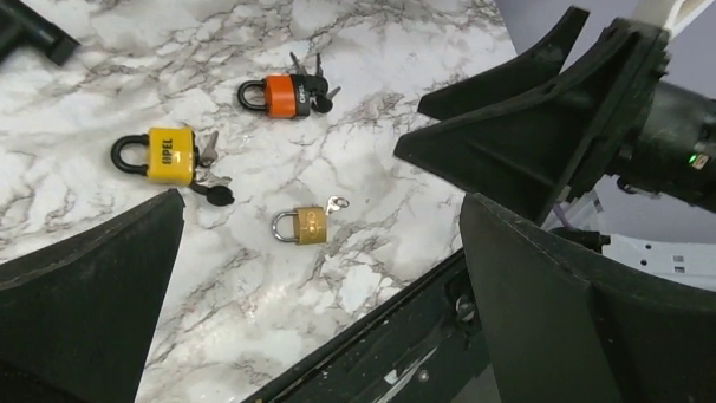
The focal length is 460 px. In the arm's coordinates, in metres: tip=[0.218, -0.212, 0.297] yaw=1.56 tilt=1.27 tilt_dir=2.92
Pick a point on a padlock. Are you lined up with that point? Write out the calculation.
Padlock: at (310, 220)
Where the gripper would land if lowered vertically: (134, 265)
Offset right in the picture ≈ 0.154 m
Offset up in the picture ≈ 0.050 m
Picture right, in the arm's axes = (cos(yaw), sin(yaw)) = (cos(1.56), sin(1.56)) = (0.011, 1.000)
Picture up, in the arm's axes = (-sin(yaw), cos(yaw)) = (-1.000, 0.011)
Move = offset right × picture right + offset up × picture up = 0.154 × (0.011, 1.000) + 0.050 × (-1.000, 0.011) = (-0.048, 0.155) m
Goal = tip + move = (0.218, -0.212) + (-0.048, 0.155) = (0.170, -0.057) m
Distance to move = √((-0.048)² + 0.155²) = 0.162 m
Lined up (within 0.02 m)? 0.162 ≥ 0.02, so no
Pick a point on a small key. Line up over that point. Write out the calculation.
Small key: at (336, 202)
Where the gripper would land if lowered vertically: (134, 265)
Offset right in the picture ≈ 0.194 m
Offset up in the picture ≈ 0.075 m
Picture right, in the arm's axes = (cos(yaw), sin(yaw)) = (cos(1.56), sin(1.56)) = (0.011, 1.000)
Picture up, in the arm's axes = (-sin(yaw), cos(yaw)) = (-1.000, 0.011)
Move = offset right × picture right + offset up × picture up = 0.194 × (0.011, 1.000) + 0.075 × (-1.000, 0.011) = (-0.073, 0.195) m
Goal = tip + move = (0.218, -0.212) + (-0.073, 0.195) = (0.145, -0.017) m
Distance to move = √((-0.073)² + 0.195²) = 0.208 m
Lined up already (within 0.02 m)? 0.208 ≥ 0.02, so no
